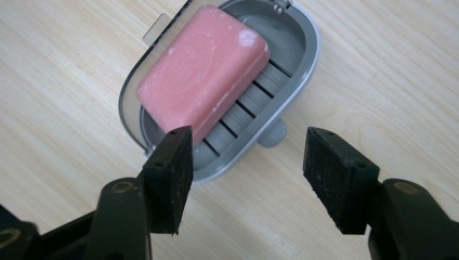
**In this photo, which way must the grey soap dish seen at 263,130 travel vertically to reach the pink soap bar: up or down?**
up

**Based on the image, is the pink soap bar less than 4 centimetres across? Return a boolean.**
False

